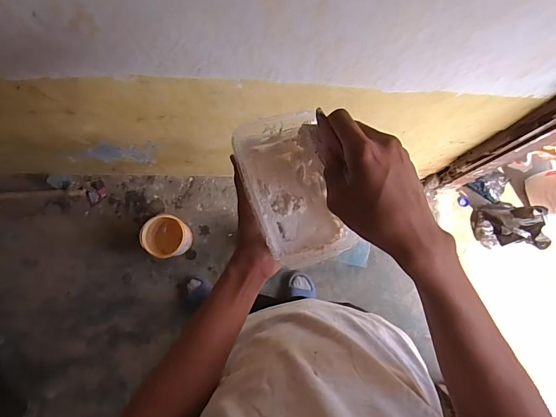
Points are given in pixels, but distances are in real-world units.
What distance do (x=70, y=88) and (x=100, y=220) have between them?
2.660ft

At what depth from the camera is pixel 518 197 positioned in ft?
4.84

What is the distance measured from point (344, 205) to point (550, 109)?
727 millimetres

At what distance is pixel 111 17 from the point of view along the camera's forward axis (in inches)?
22.19

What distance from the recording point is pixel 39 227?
1.49 m

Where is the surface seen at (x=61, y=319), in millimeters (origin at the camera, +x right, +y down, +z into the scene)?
(-859, 441, 1445)

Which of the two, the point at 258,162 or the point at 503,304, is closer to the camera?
the point at 258,162

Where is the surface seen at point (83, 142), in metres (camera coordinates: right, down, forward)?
(-0.600, -0.204, 1.121)

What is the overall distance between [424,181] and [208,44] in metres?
1.09

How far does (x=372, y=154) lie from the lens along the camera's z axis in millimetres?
298

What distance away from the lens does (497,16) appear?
0.52 metres

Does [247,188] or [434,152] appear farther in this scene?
[434,152]

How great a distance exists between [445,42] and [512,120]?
40.5cm

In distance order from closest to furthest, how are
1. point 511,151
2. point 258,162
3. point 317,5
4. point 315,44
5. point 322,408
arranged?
point 322,408 < point 258,162 < point 317,5 < point 315,44 < point 511,151

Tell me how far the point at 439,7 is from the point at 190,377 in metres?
0.59

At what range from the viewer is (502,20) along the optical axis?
1.734ft

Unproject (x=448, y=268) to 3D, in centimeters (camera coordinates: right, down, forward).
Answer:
(14.7, 5.1, 30.3)

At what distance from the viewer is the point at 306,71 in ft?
2.29

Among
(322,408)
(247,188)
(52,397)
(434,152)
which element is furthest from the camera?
(52,397)

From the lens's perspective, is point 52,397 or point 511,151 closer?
point 511,151

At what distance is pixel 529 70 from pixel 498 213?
2.890 ft

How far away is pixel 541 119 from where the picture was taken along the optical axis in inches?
31.74

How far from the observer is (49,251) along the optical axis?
148.1 cm
